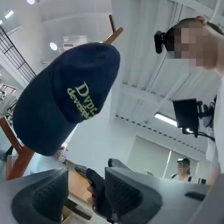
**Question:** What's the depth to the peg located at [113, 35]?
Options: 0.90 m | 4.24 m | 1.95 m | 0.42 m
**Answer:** 0.42 m

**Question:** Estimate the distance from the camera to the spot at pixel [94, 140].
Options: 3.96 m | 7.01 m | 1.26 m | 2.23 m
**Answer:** 3.96 m

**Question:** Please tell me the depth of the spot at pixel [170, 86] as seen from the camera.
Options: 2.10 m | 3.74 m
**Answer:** 2.10 m

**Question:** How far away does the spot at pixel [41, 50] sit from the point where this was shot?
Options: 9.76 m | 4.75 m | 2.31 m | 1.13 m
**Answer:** 4.75 m

